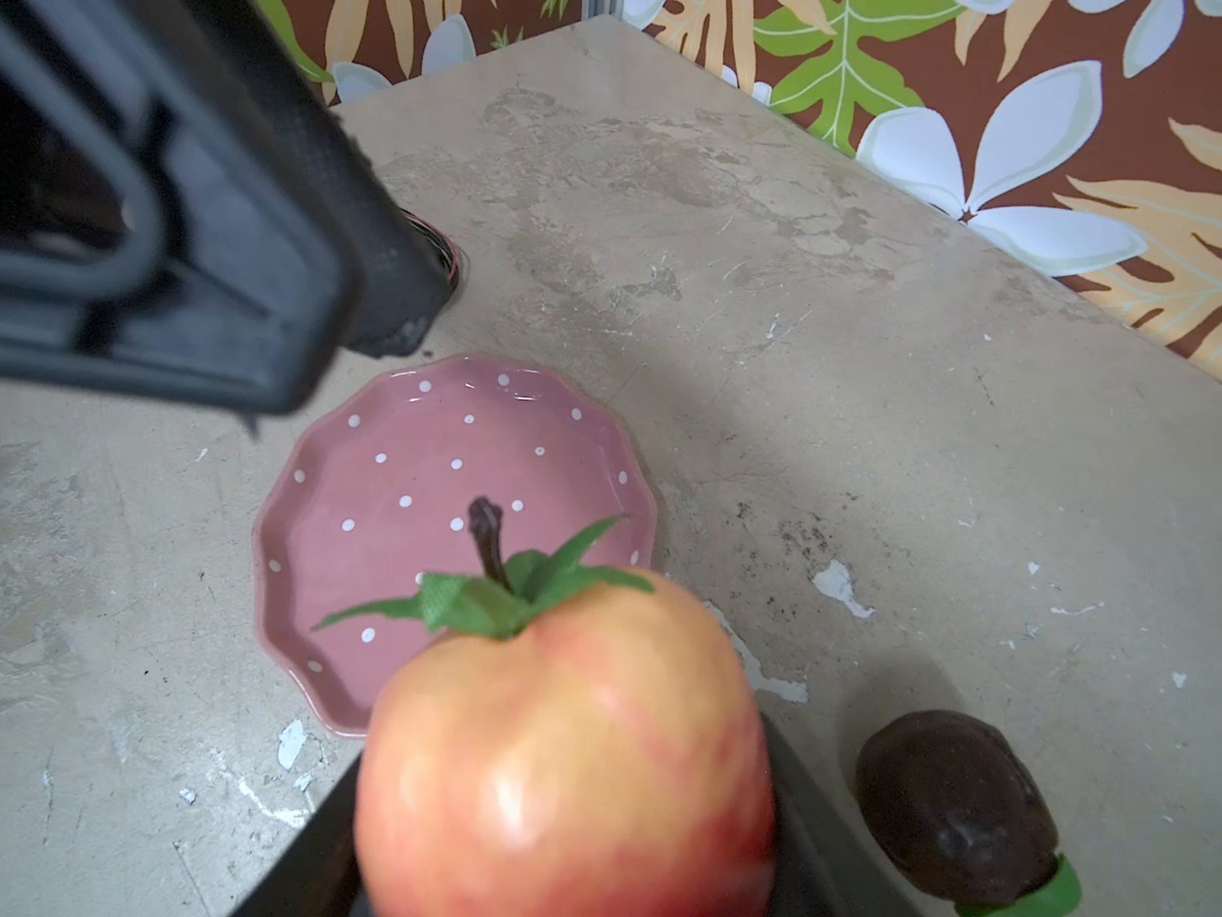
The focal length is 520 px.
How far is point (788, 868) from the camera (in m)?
0.069
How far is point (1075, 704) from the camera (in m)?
0.246
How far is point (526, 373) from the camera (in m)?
0.302
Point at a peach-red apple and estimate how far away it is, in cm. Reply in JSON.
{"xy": [561, 755], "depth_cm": 5.7}
